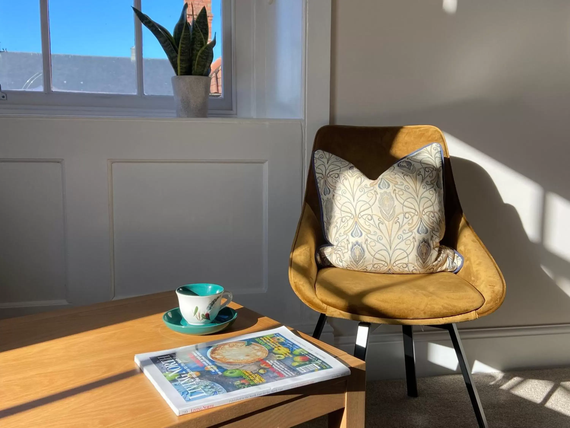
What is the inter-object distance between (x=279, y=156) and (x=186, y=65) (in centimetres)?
46

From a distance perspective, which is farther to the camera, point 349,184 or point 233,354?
point 349,184

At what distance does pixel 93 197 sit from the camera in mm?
1627

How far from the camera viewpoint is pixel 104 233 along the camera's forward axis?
1.65 meters

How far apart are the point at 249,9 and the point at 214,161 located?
29.1 inches

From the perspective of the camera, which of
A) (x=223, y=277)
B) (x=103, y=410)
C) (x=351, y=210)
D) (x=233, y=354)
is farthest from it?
(x=223, y=277)

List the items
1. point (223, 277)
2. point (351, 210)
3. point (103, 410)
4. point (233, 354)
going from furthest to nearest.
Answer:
point (223, 277), point (351, 210), point (233, 354), point (103, 410)

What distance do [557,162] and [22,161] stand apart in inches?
74.4

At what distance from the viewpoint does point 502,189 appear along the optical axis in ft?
6.07

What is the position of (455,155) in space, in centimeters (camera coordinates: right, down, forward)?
(62, -22, 182)

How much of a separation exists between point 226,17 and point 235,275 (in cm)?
106

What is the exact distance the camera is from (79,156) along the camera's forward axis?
1604 millimetres

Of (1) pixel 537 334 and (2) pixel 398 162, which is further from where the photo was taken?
(1) pixel 537 334

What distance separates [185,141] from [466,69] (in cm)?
103

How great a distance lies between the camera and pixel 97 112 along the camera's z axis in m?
1.94

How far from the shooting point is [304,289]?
48.5 inches

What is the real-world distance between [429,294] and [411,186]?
0.37 meters

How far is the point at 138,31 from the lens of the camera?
77.0 inches

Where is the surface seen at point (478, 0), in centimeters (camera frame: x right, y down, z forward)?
(69, -76, 176)

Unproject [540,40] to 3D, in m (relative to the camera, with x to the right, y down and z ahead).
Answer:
(0.94, -0.63, 1.82)

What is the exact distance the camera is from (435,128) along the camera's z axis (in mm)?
1604

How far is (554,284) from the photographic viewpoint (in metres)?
1.92

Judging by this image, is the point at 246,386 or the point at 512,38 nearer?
the point at 246,386
